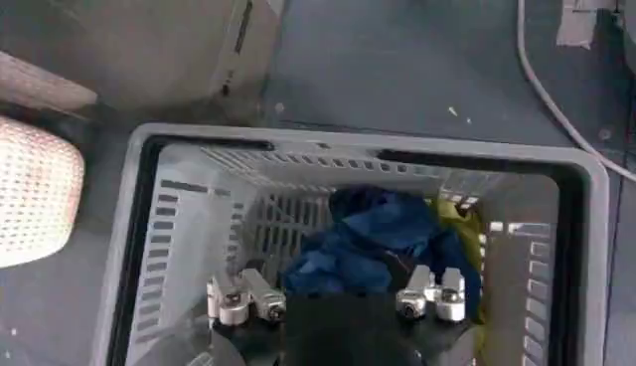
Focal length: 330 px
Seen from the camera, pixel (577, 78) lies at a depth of 40 centimeters.
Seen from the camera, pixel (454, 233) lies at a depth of 36 centimeters.
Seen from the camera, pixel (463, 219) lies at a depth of 38 centimeters.
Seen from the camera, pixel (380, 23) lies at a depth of 47 centimeters.
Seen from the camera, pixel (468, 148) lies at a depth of 23 centimeters.
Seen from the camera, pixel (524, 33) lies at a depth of 42 centimeters.
